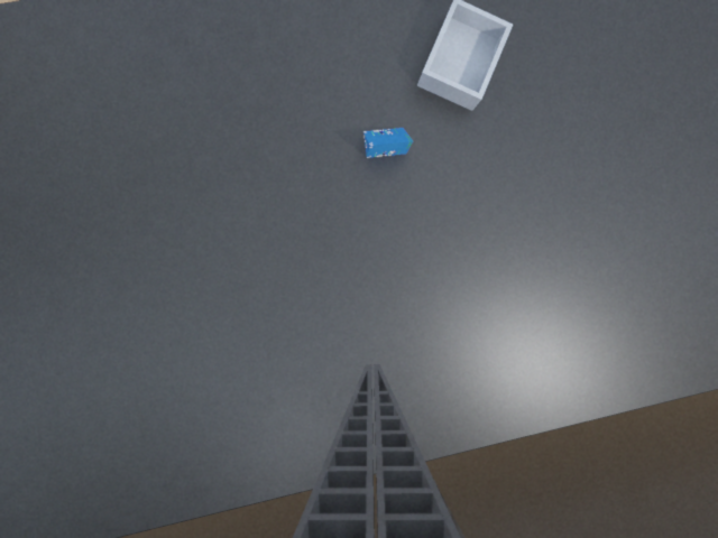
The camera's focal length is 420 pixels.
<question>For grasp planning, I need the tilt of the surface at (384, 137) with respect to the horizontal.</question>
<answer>53 degrees</answer>
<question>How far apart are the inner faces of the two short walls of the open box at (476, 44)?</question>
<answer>8.6 cm</answer>
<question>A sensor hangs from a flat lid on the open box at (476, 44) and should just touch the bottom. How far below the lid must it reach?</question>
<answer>2.5 cm</answer>
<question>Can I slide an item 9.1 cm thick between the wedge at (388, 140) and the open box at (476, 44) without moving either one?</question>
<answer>no</answer>
